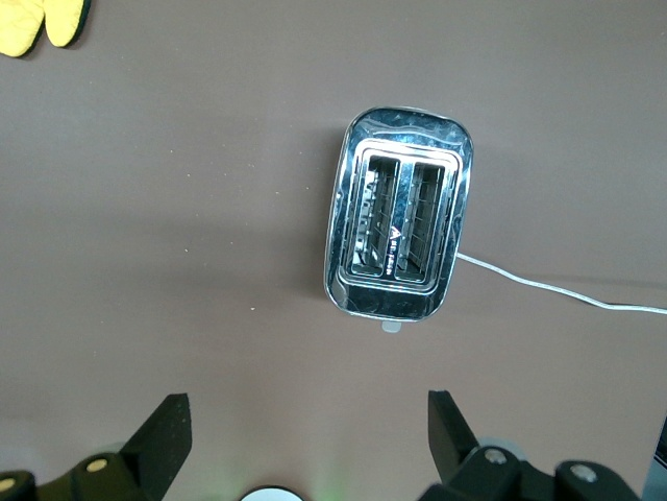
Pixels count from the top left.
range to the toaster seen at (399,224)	46.0cm.
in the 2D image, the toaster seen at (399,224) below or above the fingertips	Above.
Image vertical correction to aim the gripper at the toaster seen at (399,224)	Up.
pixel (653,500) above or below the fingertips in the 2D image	Below.
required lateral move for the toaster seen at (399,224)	Right.
